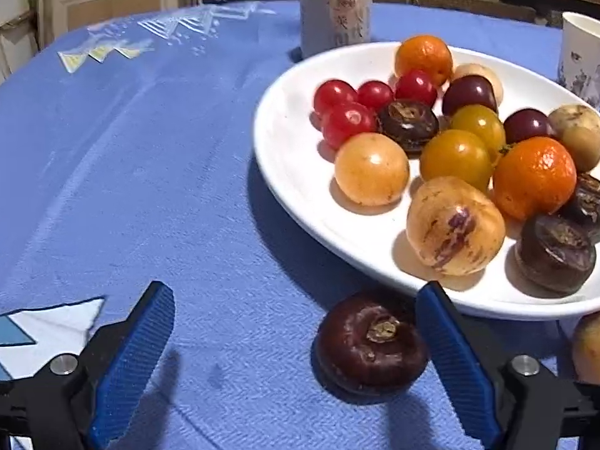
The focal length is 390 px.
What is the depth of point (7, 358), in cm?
13.5
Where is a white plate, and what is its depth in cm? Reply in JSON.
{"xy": [499, 286], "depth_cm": 15.2}
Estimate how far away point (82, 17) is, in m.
1.114
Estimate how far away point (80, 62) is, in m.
0.390
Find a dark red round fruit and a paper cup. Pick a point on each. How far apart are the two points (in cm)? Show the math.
Dark red round fruit: pixel (336, 91), depth: about 23.2 cm
Paper cup: pixel (593, 49), depth: about 24.0 cm
Offset across the image: about 23.9 cm
Depth offset = 24.0 - 23.2 = 0.8 cm
Distance = sqrt(offset across the image^2 + depth offset^2) = sqrt(23.9^2 + 0.8^2) = 23.9 cm
